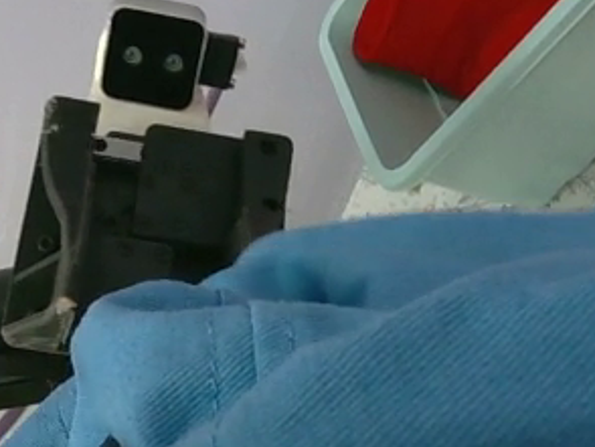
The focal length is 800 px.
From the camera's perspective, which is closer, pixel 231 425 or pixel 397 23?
pixel 231 425

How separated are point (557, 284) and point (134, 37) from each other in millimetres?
271

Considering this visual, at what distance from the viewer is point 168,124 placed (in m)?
0.354

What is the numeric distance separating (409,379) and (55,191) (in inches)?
8.25

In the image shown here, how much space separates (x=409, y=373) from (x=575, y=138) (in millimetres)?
518

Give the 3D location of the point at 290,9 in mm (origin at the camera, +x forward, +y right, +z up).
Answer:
(816, -10, 213)

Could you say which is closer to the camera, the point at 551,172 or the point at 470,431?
the point at 470,431

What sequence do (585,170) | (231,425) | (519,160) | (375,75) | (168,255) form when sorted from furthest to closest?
(375,75), (585,170), (519,160), (168,255), (231,425)

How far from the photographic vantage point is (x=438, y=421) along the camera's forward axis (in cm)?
9.4

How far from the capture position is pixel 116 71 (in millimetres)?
344

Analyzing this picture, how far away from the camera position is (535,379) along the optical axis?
0.320 ft

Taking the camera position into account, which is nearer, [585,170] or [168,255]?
[168,255]

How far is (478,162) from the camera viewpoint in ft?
1.838

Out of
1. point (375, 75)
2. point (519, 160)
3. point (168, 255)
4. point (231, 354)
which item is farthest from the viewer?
point (375, 75)

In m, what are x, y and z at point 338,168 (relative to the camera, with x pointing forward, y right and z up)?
(0.874, 0.042, 0.057)

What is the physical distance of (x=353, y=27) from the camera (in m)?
0.681

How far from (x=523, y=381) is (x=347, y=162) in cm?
78.2

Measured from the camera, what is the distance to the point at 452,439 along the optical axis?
9.5 centimetres

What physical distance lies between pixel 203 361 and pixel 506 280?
4.4 cm

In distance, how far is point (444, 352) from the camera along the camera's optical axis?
0.099 m

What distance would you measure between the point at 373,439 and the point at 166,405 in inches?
1.32

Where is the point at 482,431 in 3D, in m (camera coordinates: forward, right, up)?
(0.096, 0.021, -0.025)

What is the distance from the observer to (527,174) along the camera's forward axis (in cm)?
59.3
